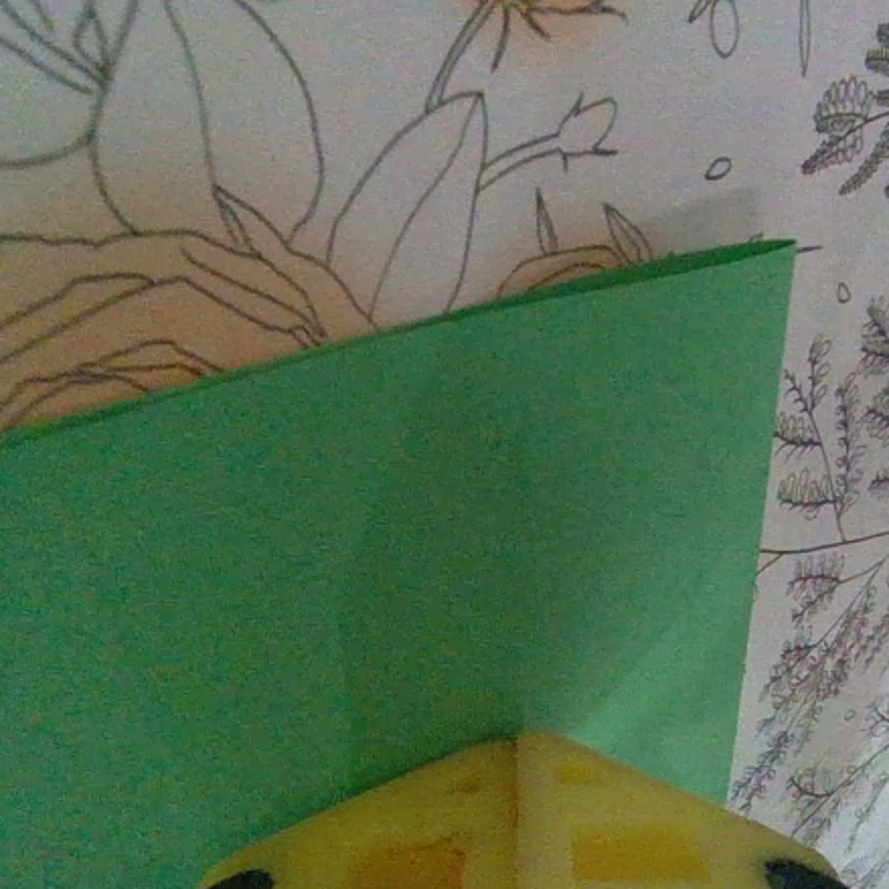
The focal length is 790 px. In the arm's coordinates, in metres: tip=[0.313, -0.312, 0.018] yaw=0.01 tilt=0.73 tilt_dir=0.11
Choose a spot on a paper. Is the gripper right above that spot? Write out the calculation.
Paper: pixel (355, 549)
Where the gripper would land: (511, 770)
Gap right in the image ≈ -0.019 m
Gap up in the image ≈ 0.037 m
Image right, in the arm's axes = (cos(yaw), sin(yaw)) = (cos(0.01), sin(0.01)) = (1.000, 0.010)
Image up, in the arm's axes = (-sin(yaw), cos(yaw)) = (-0.010, 1.000)
Move = gap right × image right + gap up × image up = -0.019 × (1.000, 0.010) + 0.037 × (-0.010, 1.000) = (-0.019, 0.037) m
New position = tip + move = (0.313, -0.312) + (-0.019, 0.037) = (0.294, -0.275) m
Distance to move = √((-0.019)² + 0.037²) = 0.042 m
Lined up (within 0.02 m)? 0.042 ≥ 0.02, so no
